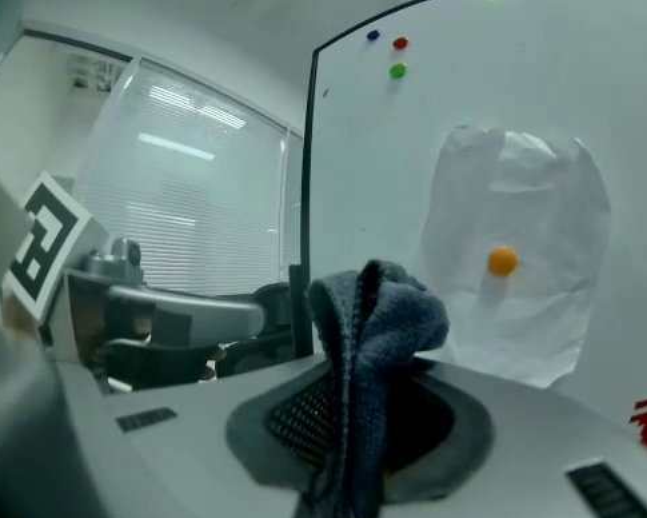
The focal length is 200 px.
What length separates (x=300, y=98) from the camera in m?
1.709

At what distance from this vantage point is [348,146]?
308 millimetres

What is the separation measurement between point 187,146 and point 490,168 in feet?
4.954

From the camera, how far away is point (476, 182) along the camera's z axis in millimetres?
176

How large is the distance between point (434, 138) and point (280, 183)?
5.017ft

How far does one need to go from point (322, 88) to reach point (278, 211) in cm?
124.7

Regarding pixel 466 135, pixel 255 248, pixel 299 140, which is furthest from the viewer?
pixel 299 140

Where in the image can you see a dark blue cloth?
(375, 315)

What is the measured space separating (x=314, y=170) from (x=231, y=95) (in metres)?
1.513

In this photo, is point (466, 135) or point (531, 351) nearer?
point (531, 351)

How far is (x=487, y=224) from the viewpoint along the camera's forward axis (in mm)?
172

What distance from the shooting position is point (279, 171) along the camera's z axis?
1586 mm

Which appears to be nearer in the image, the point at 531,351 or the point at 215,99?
the point at 531,351

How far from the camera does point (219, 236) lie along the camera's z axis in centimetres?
123.4

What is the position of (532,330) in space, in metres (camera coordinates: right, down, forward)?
(0.209, 0.077, 0.132)

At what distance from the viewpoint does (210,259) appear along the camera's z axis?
3.878ft

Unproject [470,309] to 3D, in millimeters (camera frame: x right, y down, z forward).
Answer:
(159, 57, 182)

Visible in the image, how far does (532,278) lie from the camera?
13.8 centimetres
